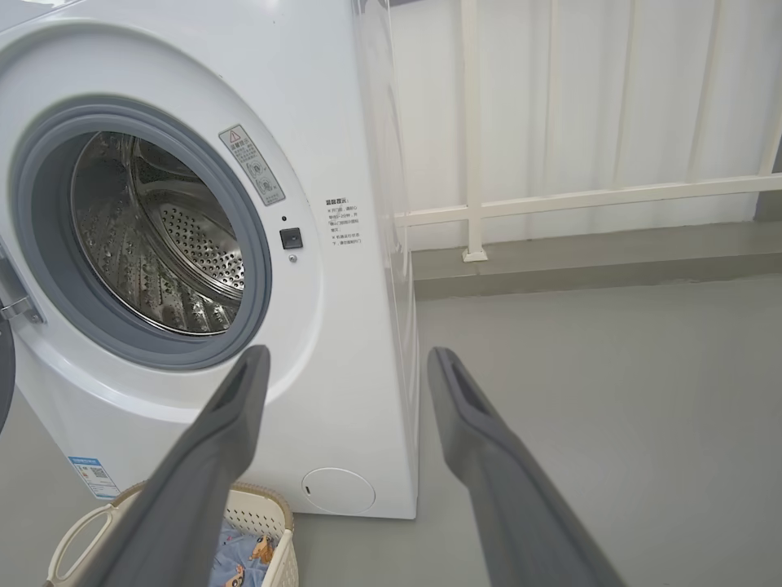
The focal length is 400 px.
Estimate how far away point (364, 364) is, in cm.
44.2
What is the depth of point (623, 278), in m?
1.043
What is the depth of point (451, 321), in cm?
105.9
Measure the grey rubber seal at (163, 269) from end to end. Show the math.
Real size: about 32.5 cm
Opposite edges: (57, 108), (223, 360)
Apparent size = sqrt((223 - 57)^2 + (360 - 108)^2) = 302 px
